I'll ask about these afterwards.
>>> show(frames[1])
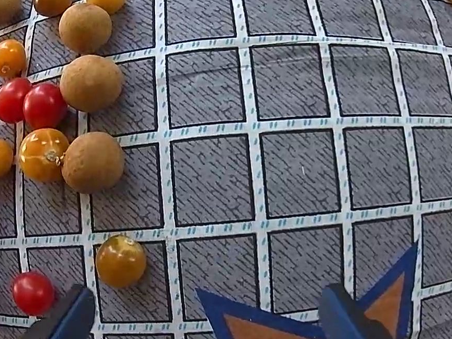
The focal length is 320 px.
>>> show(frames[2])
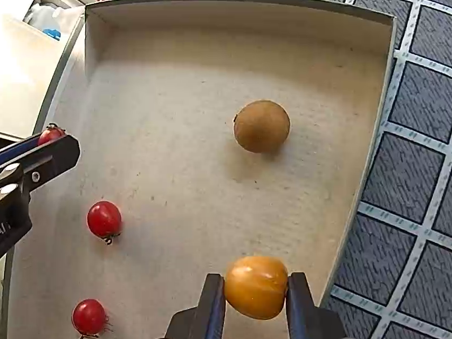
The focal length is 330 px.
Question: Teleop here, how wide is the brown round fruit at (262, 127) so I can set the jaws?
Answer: ~0.027 m

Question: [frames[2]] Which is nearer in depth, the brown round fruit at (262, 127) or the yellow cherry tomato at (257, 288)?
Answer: the yellow cherry tomato

